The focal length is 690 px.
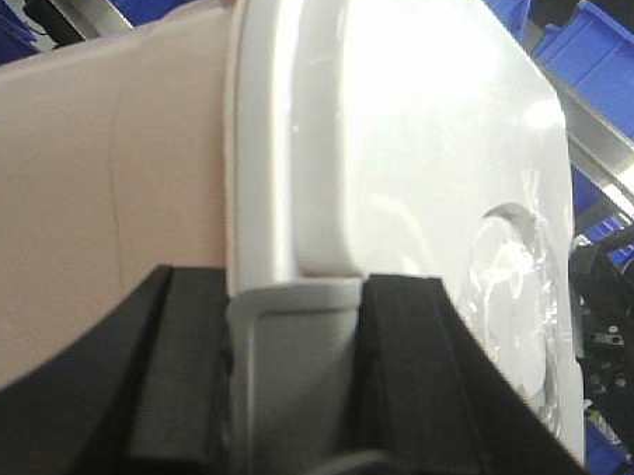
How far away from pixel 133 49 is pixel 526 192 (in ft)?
0.53

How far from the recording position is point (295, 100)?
0.424 feet

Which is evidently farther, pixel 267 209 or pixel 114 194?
pixel 114 194

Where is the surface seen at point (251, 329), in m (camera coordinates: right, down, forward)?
(-0.010, 0.014, 0.106)

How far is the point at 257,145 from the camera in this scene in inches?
5.03

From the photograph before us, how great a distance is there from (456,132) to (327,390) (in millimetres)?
122

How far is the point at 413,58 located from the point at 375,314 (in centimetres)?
8.2

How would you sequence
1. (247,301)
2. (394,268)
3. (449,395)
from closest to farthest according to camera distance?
(449,395) < (247,301) < (394,268)

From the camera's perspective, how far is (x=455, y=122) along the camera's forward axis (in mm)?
208

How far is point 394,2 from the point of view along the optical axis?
0.16 metres

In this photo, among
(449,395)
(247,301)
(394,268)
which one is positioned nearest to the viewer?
(449,395)

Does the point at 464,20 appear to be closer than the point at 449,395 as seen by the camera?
No

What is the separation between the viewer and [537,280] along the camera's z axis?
0.23m

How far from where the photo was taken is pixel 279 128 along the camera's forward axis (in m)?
0.13

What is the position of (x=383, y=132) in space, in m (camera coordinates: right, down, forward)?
(0.014, -0.023, 0.147)

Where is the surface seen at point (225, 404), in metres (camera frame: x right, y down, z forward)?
(-0.012, 0.022, 0.093)

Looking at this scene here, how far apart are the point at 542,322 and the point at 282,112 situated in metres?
0.13

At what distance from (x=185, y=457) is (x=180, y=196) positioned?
0.08 meters

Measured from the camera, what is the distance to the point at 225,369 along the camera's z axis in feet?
0.31

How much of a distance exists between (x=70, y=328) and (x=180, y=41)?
0.269 ft

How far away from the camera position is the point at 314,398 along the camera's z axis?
0.347 feet

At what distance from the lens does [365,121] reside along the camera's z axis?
13.8 centimetres

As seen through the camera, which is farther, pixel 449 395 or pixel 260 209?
pixel 260 209
